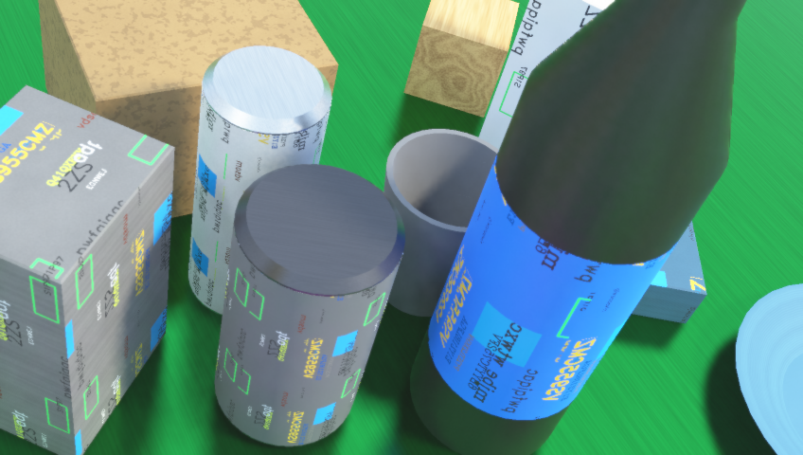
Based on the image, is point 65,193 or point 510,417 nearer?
point 65,193

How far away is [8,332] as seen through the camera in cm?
34.6

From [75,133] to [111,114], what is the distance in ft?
0.248

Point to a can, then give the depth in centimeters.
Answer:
[303,300], 34.5 centimeters

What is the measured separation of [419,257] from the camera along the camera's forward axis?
17.81 inches

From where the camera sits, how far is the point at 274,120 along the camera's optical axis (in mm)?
373

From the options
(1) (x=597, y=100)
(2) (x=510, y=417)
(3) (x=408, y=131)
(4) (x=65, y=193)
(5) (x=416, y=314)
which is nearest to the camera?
(1) (x=597, y=100)

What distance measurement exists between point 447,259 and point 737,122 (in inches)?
12.50

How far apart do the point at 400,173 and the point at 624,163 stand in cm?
18.1

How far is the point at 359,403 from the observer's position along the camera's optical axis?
0.453m

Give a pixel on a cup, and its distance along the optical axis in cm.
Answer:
[442,194], 49.7 cm

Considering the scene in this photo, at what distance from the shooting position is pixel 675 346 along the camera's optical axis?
518 millimetres

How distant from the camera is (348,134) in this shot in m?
0.574

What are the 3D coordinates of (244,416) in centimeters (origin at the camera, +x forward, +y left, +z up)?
(41.5, 6.9, -8.3)

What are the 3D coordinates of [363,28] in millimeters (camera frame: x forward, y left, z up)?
(646, 26, 135)

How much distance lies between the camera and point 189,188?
1.610 ft

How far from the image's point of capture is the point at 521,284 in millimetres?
357

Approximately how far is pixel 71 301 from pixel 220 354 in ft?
0.319

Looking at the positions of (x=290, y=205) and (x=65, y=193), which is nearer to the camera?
(x=65, y=193)
